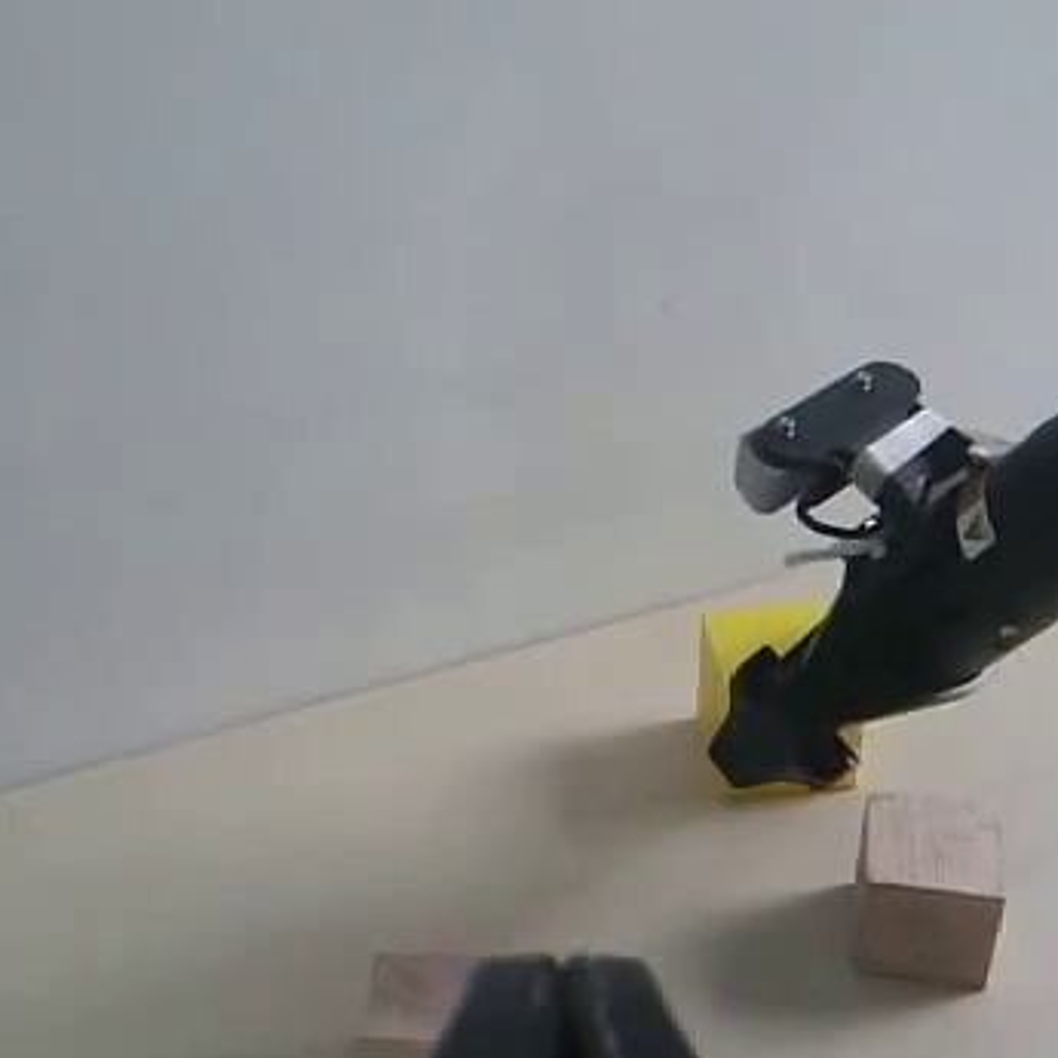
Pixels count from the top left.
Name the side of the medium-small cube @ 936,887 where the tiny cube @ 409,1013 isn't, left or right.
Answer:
right
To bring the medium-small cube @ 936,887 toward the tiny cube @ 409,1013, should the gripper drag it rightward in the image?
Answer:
no
